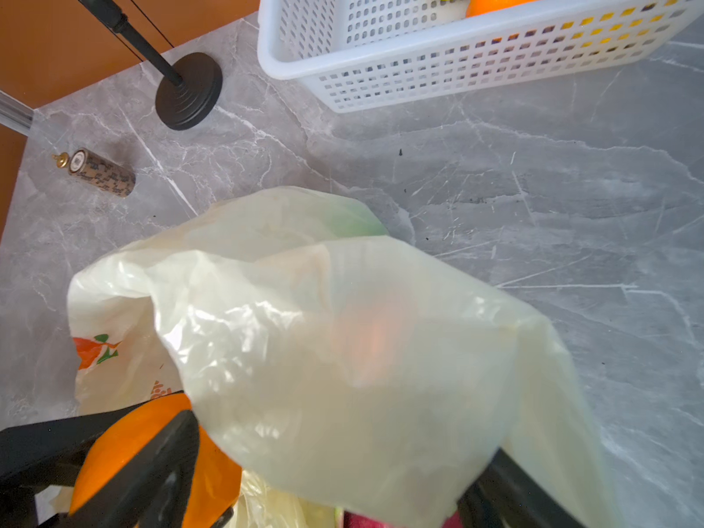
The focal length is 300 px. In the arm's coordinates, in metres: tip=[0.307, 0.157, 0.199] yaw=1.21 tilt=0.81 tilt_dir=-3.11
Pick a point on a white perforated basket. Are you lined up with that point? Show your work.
White perforated basket: pixel (372, 53)
Where the gripper would land, going straight down: (396, 372)
Gap right in the image ≈ 0.013 m (as if seen from straight overhead; perspective puts the point's pixel left of the landing spot)
Gap up in the image ≈ 0.213 m
Image right, in the arm's axes = (cos(yaw), sin(yaw)) = (cos(1.21), sin(1.21)) = (0.353, 0.936)
Image up, in the arm's axes = (-sin(yaw), cos(yaw)) = (-0.936, 0.353)
Move = gap right × image right + gap up × image up = 0.013 × (0.353, 0.936) + 0.213 × (-0.936, 0.353) = (-0.195, 0.087) m
Goal = tip + move = (0.307, 0.157) + (-0.195, 0.087) = (0.112, 0.244) m
Length of the move = √((-0.195)² + 0.087²) = 0.214 m
Lined up (within 0.02 m)? 0.214 ≥ 0.02, so no
